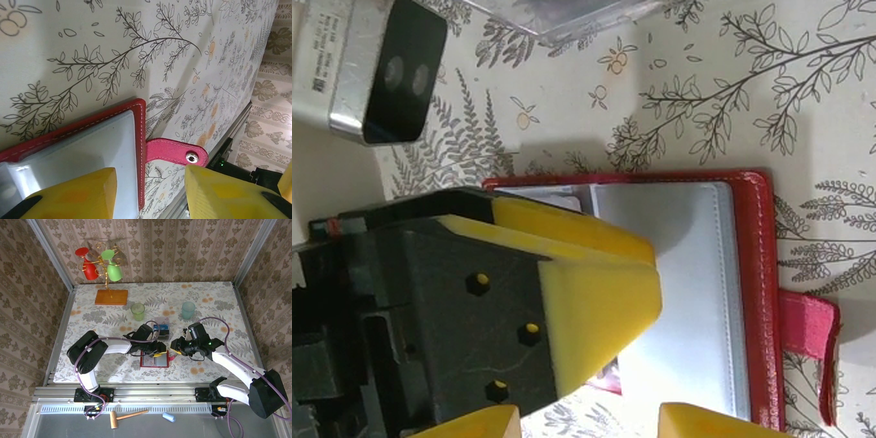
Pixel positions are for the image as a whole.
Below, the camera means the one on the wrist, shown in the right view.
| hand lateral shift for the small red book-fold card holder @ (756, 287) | Right: 0.056 m |
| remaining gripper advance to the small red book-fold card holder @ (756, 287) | 0.074 m |
